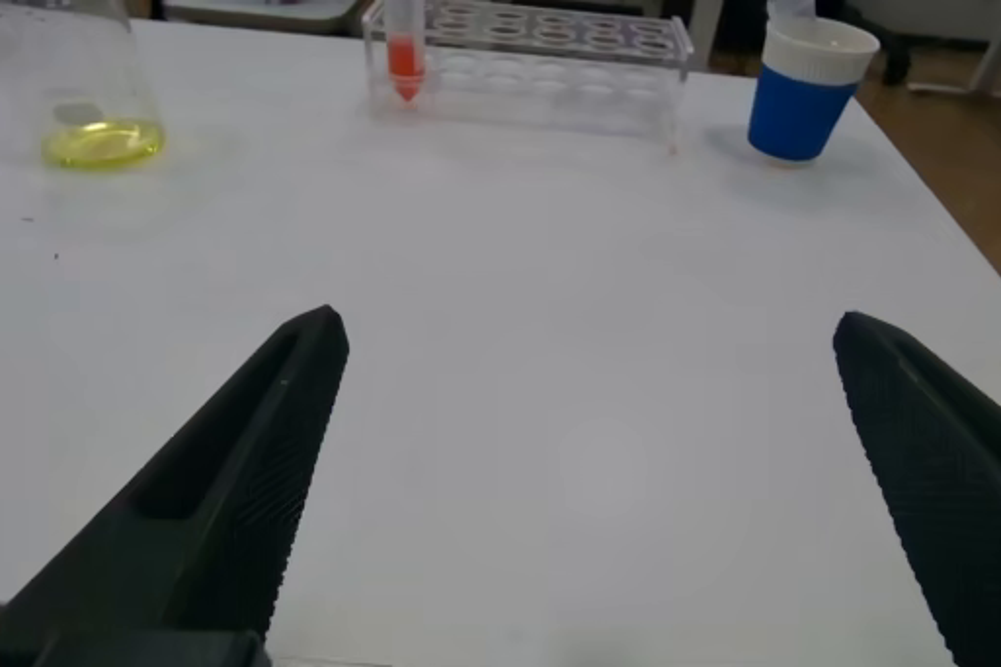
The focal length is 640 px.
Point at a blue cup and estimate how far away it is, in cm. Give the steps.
Location: (818, 51)
Edge pixels: (759, 81), (849, 98)
Span in the image = sqrt((849 - 759)**2 + (98 - 81)**2) = 92 px
Real span ~ 6.4 cm
Distance from the camera = focal length * real span / span in the image = 640 * 6.4 / 92 = 44.5 cm
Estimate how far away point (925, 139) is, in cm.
237.2
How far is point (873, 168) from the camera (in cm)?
50.5
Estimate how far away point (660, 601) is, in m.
0.235
